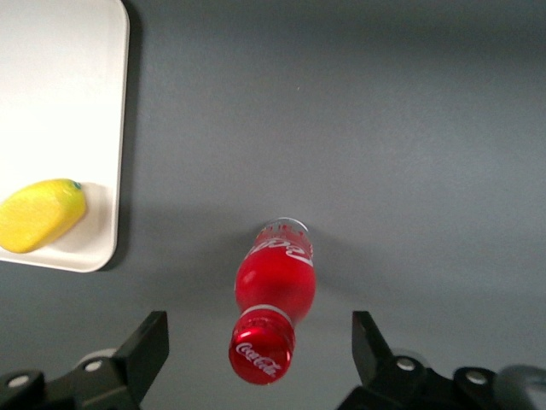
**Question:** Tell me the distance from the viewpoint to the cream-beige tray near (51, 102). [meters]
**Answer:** 0.307

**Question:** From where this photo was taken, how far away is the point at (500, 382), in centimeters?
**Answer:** 8.8

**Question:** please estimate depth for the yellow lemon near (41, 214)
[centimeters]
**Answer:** 27.8

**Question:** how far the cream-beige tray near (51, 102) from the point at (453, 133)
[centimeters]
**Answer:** 37.3

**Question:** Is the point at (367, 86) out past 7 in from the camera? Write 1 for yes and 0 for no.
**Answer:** 1

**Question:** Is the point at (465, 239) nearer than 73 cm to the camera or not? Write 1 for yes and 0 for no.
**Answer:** 1

